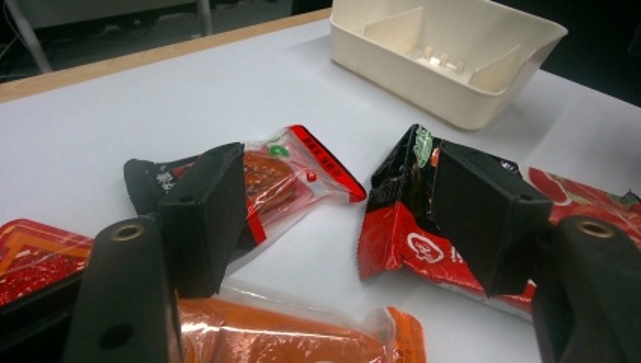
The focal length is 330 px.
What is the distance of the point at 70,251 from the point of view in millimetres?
197

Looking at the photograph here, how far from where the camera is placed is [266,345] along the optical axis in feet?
0.541

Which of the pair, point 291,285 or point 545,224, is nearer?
point 545,224

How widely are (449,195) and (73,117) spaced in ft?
1.106

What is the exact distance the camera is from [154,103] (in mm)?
326

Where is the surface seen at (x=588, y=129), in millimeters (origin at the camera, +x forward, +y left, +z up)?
(387, -319, 63)

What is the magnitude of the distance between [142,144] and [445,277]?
260 mm

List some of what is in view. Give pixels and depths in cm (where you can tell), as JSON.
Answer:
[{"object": "large red-and-black soup-base packet", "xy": [401, 233], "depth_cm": 21.4}, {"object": "small red-and-clear packet", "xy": [295, 171]}]

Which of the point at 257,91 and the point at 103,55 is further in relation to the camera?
the point at 103,55

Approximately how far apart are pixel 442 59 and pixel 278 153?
302 mm

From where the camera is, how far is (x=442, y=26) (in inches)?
16.91

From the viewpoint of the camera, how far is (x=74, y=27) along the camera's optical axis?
5.594ft

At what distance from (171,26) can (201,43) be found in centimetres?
190.7

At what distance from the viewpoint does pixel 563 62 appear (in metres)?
0.514

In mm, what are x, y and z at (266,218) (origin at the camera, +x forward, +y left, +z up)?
(222, 36, -25)

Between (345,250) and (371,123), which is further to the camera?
(371,123)

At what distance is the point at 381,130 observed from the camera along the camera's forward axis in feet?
1.105

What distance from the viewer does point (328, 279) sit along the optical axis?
0.700ft
